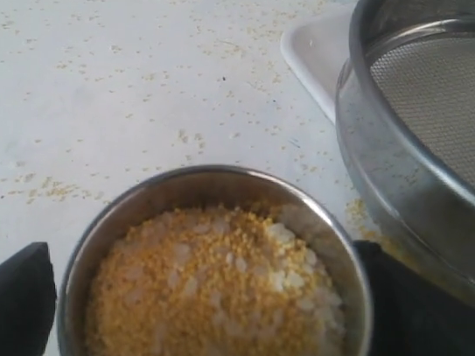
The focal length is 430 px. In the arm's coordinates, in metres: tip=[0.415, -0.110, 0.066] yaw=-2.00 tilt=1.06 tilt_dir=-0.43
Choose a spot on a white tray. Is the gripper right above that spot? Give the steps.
White tray: at (314, 43)
Where the gripper would land: (199, 272)
Error right in the image ≈ 0.074 m
Error up in the image ≈ 0.178 m
Image right, in the arm's axes = (cos(yaw), sin(yaw)) = (cos(-2.00), sin(-2.00)) = (-0.416, -0.909)
Image up, in the arm's axes = (-sin(yaw), cos(yaw)) = (0.909, -0.416)
Move = error right · image right + error up · image up = 0.074 · (-0.416, -0.909) + 0.178 · (0.909, -0.416) = (0.131, -0.141) m
New position = tip + move = (0.415, -0.110) + (0.131, -0.141) = (0.546, -0.251) m
Distance to move = √(0.131² + (-0.141)²) = 0.192 m
Lined up (within 0.02 m)? 0.192 ≥ 0.02, so no
